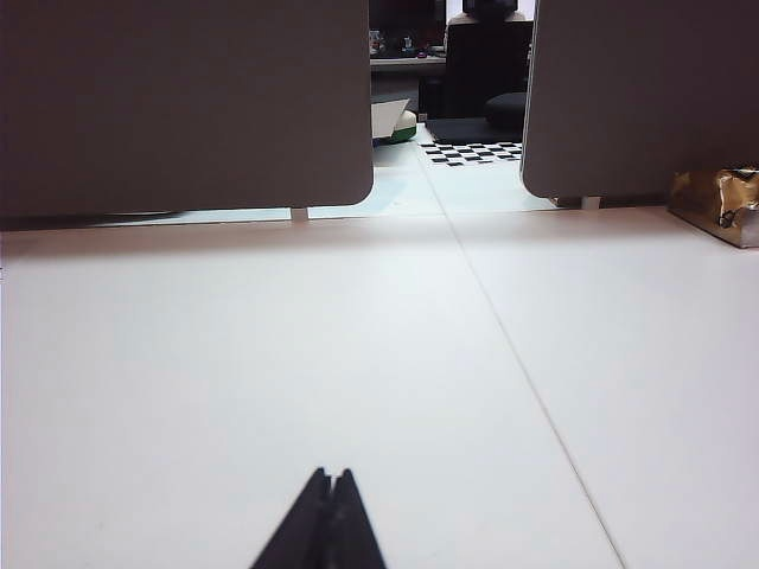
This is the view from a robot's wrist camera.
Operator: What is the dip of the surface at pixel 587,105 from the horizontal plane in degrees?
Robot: 86
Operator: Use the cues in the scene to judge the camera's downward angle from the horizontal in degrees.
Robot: 26
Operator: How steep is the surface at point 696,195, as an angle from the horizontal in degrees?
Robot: 84
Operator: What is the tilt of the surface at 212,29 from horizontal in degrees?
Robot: 86
